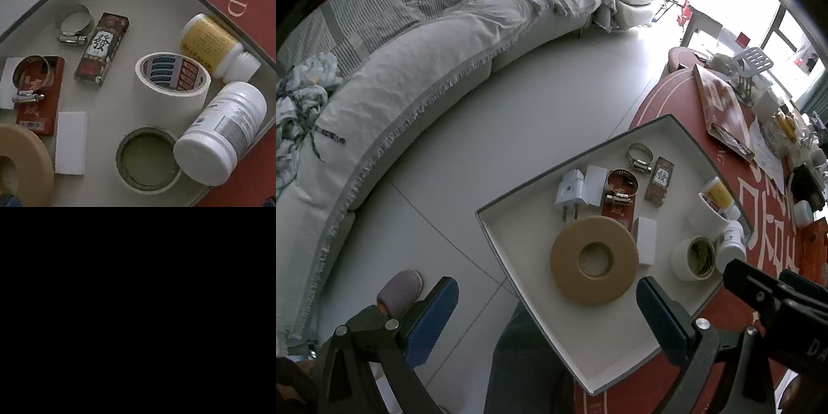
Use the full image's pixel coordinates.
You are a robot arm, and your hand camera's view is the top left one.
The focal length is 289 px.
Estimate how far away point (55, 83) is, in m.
0.234
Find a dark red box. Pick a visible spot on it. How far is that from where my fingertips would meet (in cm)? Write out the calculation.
Where the fingertips would meet: at (143, 192), depth ≈ 12.9 cm
Dark red box: at (102, 50), depth ≈ 23.5 cm
Forward = object depth − fingertip depth = 23.5 − 12.9 = 10.6 cm
Right of the fingertips ≈ -3.4 cm
Down from the fingertips ≈ -8.9 cm
Total distance = √(forward² + right² + down²) = √(10.6² + (-3.4)² + (-8.9)²) = 14.3 cm
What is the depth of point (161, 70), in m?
0.212
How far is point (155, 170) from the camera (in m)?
0.215
